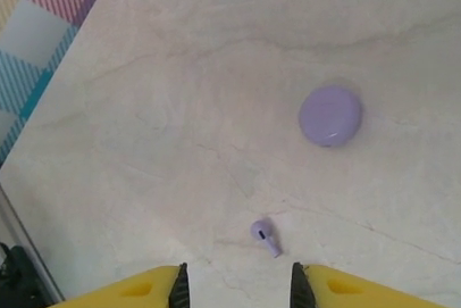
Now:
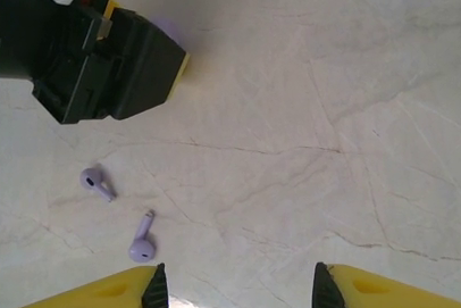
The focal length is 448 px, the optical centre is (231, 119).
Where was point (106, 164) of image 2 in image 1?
[276, 220]
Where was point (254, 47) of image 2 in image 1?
[450, 153]
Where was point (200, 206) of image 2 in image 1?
hidden
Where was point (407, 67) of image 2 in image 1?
out of view
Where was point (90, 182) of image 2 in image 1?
[261, 235]
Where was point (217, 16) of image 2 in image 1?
[414, 114]
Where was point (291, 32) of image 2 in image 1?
out of view
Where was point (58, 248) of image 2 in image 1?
[216, 282]
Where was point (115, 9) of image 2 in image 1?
moved
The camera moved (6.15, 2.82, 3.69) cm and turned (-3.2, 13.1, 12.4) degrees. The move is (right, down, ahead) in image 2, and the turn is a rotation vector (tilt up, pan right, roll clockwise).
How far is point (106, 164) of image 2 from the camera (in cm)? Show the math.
In image 1: (276, 220)
Lens distortion: small
Corrected for the turn = (276, 220) rotated by (3.2, -13.1, -12.4) degrees = (192, 193)
Disparity in x = 192 − 106 = 86 px
Pixels from centre = 192 − 231 = -39 px
Depth = (focal length × move right − pixels from centre × move ahead) / disparity = (448 × 6.15 − (-39) × 3.69) / 86 = (2755.2 − (-143.91)) / 86 = 2899.11 / 86 = 33.7 cm
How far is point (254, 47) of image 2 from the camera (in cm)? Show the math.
In image 1: (450, 153)
Lens distortion: small
Corrected for the turn = (450, 153) rotated by (3.2, -13.1, -12.4) degrees = (334, 93)
Disparity in x = 334 − 254 = 80 px
Pixels from centre = 334 − 231 = 103 px
Depth = (focal length × move right − pixels from centre × move ahead) / disparity = (448 × 6.15 − 103 × 3.69) / 80 = (2755.2 − 380.07) / 80 = 2375.13 / 80 = 29.7 cm
